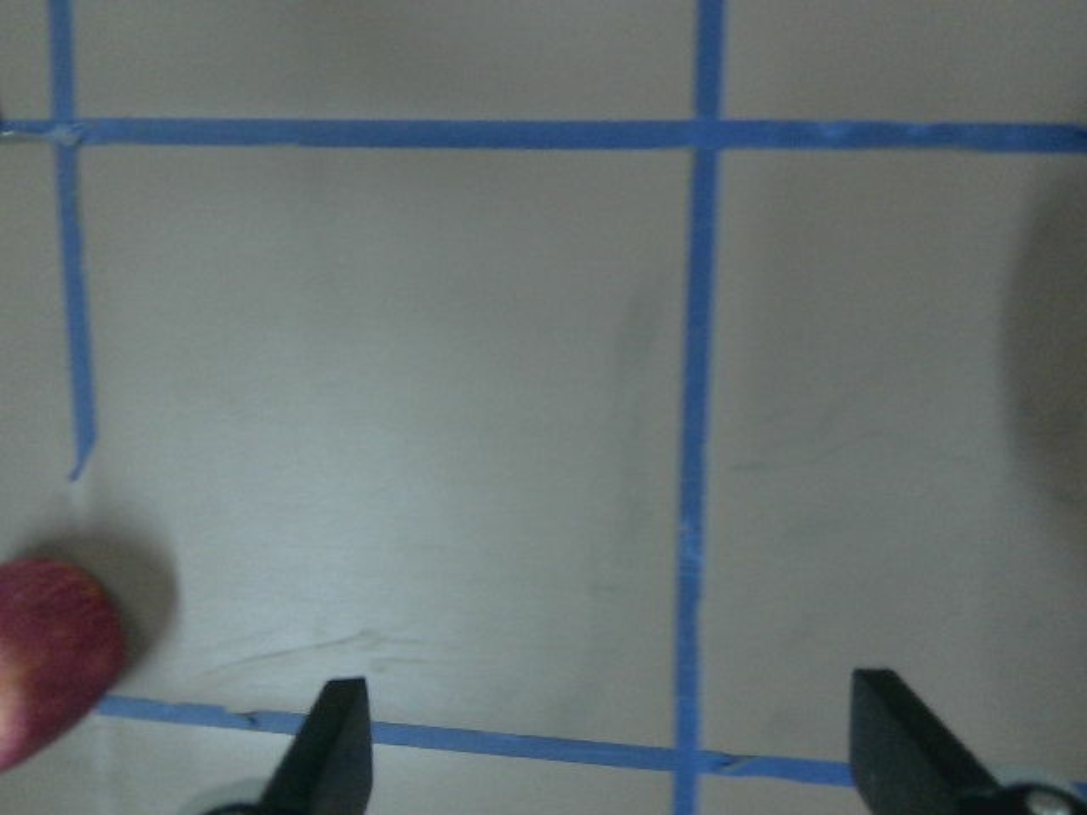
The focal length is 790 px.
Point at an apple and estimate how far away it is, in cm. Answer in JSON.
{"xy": [61, 637], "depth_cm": 30.5}
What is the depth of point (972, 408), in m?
0.276
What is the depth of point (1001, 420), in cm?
27.6
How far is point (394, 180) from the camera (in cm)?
28.9
